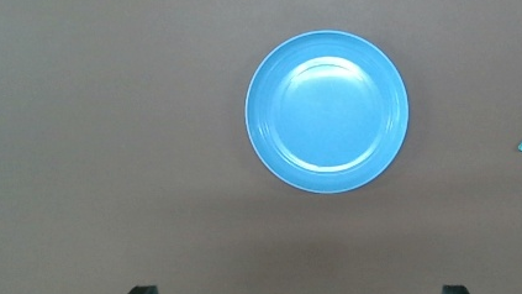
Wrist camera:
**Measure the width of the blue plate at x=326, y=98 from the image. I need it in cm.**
19.6 cm.

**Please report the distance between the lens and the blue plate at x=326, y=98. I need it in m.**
0.595 m.

